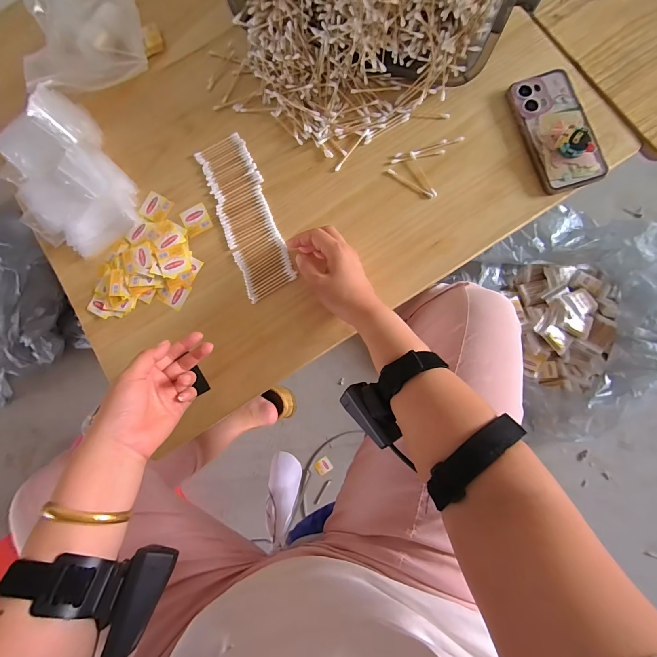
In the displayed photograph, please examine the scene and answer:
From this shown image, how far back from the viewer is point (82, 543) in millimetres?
248

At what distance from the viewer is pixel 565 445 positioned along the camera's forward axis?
83.9 cm

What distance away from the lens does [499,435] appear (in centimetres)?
23.2

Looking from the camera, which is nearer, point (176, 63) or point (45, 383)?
point (176, 63)

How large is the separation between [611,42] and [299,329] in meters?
0.58

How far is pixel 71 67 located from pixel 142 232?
0.866 feet

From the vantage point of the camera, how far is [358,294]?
0.34 metres

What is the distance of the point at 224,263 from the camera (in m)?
0.45

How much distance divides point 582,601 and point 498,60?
0.60m

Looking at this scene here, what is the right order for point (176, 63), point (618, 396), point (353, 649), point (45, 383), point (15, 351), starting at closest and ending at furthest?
point (353, 649) < point (176, 63) < point (618, 396) < point (15, 351) < point (45, 383)

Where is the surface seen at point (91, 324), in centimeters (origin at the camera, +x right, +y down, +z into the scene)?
(-34.8, -0.6, 46.6)

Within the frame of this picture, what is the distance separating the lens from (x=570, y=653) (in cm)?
14.3

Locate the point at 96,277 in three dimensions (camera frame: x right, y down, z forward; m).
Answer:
(-0.345, -0.075, 0.471)

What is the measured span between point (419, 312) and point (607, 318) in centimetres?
58.5

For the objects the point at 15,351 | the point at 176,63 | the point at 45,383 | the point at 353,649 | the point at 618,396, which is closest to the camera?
the point at 353,649

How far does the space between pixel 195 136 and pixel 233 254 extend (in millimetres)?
198

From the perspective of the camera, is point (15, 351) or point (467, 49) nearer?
point (467, 49)

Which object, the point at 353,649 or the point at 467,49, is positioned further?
the point at 467,49

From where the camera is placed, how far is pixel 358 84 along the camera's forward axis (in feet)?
1.49

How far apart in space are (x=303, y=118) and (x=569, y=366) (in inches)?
31.95

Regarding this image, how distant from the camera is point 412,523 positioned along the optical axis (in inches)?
12.52

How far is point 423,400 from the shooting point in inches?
10.65

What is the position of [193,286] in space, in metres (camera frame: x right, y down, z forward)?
(-0.192, -0.060, 0.452)
